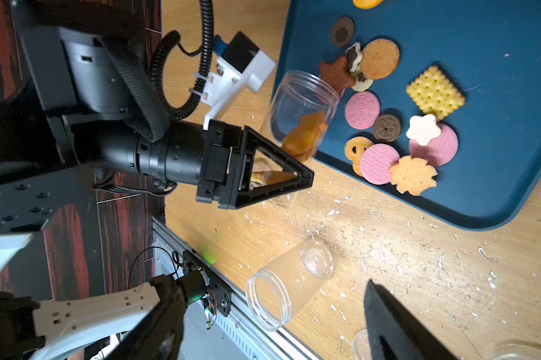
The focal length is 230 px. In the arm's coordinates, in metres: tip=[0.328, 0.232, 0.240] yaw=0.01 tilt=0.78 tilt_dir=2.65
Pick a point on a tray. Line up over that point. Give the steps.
Tray: pixel (511, 50)
Spot straight below the gripper: (404, 197)
Error right in the image ≈ 0.073 m
Error up in the image ≈ 0.132 m
Image right, in the arm's axes = (cos(yaw), sin(yaw)) = (cos(0.01), sin(0.01)) = (1.000, 0.010)
Image up, in the arm's axes = (-sin(yaw), cos(yaw)) = (-0.010, 1.000)
Move = error right × image right + error up × image up = 0.073 × (1.000, 0.010) + 0.132 × (-0.010, 1.000) = (0.072, 0.133) m
Goal = tip + move = (0.328, 0.232) + (0.072, 0.133) = (0.400, 0.365) m
Distance to move = √(0.072² + 0.133²) = 0.151 m
Lined up already (within 0.02 m)? 0.151 ≥ 0.02, so no
